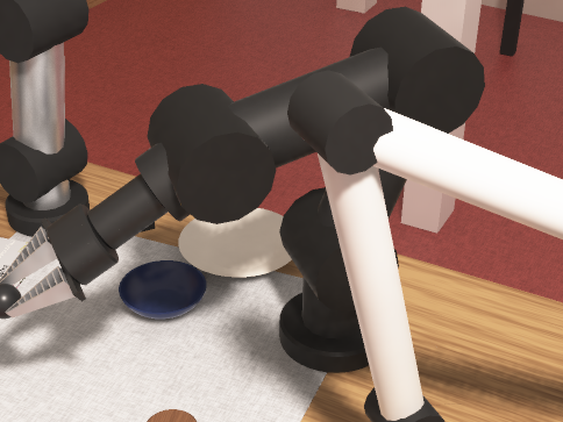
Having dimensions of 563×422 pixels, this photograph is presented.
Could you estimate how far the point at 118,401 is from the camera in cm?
118.7

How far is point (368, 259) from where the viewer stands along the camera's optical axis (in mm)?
828

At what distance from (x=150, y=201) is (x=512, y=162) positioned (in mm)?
412

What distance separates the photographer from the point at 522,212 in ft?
2.565

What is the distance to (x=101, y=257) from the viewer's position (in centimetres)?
103.3

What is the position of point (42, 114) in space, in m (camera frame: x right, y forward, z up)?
(-0.340, 1.383, 0.138)

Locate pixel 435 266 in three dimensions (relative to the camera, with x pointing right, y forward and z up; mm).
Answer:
(224, 1427, -82)

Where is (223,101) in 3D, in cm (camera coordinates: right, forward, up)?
(-6.2, 105.6, 11.8)

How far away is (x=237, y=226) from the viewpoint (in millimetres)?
1498

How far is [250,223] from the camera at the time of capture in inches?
59.06

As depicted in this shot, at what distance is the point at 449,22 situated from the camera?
2613 millimetres

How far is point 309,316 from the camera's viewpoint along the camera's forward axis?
4.062 ft

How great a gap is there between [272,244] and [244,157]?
46.8 cm

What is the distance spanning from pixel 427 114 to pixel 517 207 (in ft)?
1.031

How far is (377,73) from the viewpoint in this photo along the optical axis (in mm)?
1061
